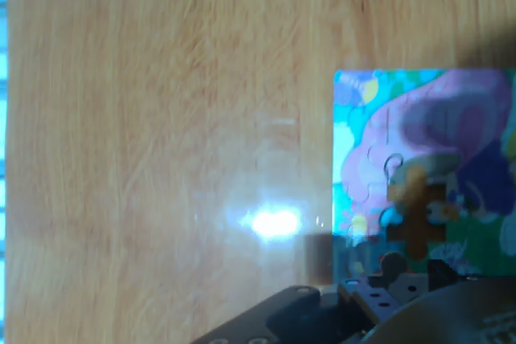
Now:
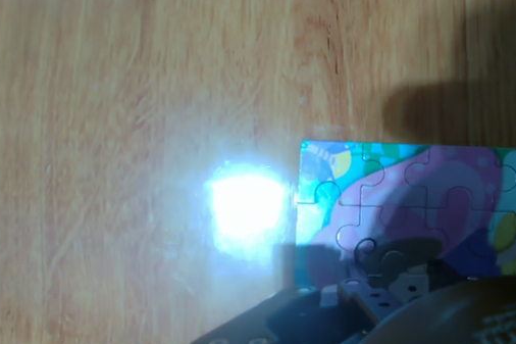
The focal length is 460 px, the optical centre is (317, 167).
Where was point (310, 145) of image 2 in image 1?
[342, 75]
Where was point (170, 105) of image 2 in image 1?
[221, 47]
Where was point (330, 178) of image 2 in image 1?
[361, 103]
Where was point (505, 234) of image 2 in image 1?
[515, 145]
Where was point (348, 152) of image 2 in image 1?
[375, 80]
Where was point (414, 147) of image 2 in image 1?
[433, 72]
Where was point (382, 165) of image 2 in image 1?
[406, 89]
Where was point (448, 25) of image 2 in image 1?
out of view
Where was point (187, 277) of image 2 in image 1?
[241, 193]
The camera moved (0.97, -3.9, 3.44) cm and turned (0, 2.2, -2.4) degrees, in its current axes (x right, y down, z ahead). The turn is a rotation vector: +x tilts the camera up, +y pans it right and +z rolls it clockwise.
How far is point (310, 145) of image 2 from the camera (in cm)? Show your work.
Match in image 1: (342, 75)
Lens distortion: small
Corrected for the turn = (342, 75) rotated by (0, -2.2, 2.4) degrees = (328, 76)
Shift in y = 76 - 145 = -69 px
Pixels from centre = 76 - 167 = -91 px
Depth = (focal length × move down - pixels from centre × move ahead) / shift = (460 × (-3.9) - (-91) × 3.44) / (-69) = (-1794 - (-313.04)) / (-69) = -1480.96 / (-69) = 21.5 cm
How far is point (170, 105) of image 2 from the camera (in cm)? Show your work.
Match in image 1: (221, 47)
Lens distortion: small
Corrected for the turn = (221, 47) rotated by (0, -2.2, 2.4) degrees = (208, 42)
Shift in y = 42 - 105 = -63 px
Pixels from centre = 42 - 167 = -125 px
Depth = (focal length × move down - pixels from centre × move ahead) / shift = (460 × (-3.9) - (-125) × 3.44) / (-63) = (-1794 - (-430)) / (-63) = -1364 / (-63) = 21.7 cm
